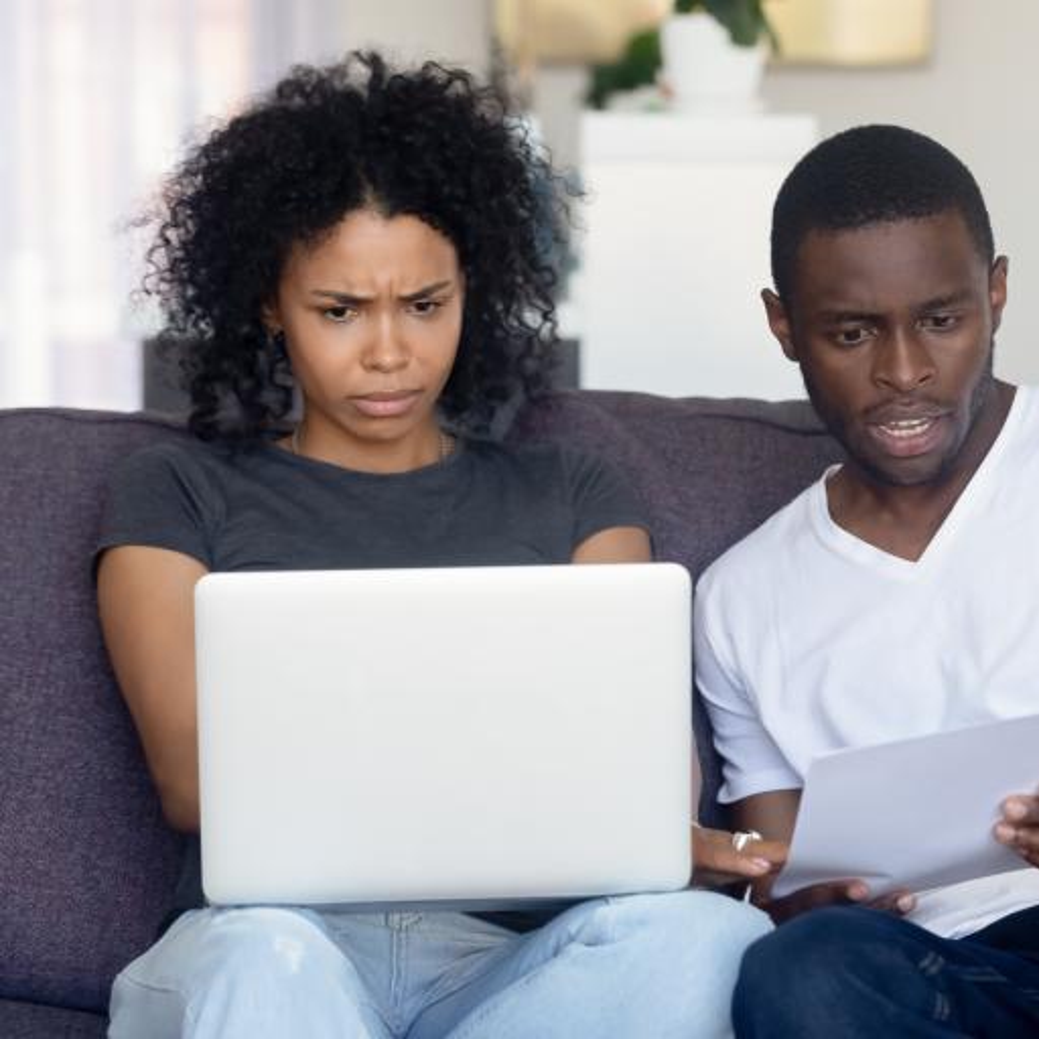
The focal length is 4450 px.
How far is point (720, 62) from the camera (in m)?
7.04
